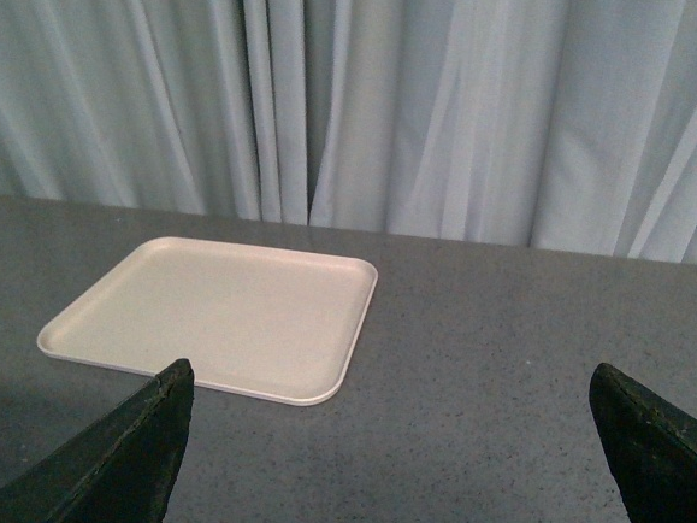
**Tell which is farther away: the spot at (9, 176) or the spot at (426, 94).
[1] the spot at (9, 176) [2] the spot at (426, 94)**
[1] the spot at (9, 176)

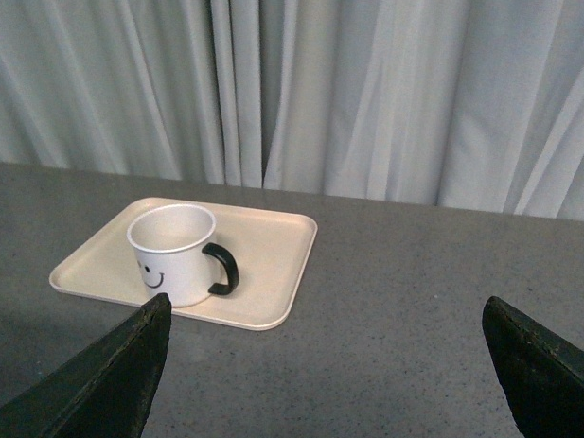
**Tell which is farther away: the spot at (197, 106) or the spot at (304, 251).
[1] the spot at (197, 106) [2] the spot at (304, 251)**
[1] the spot at (197, 106)

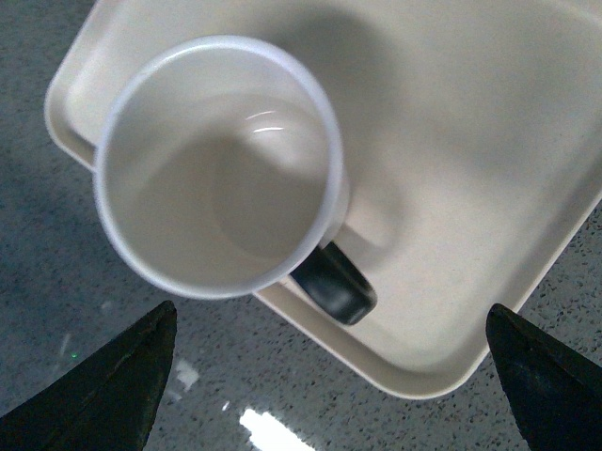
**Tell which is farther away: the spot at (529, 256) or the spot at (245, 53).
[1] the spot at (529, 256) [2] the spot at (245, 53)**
[1] the spot at (529, 256)

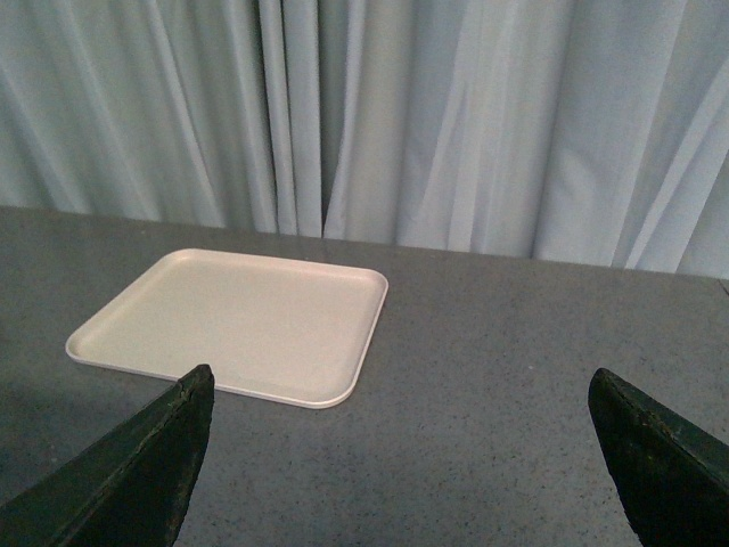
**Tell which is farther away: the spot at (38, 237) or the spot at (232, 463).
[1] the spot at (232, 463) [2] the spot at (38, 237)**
[2] the spot at (38, 237)

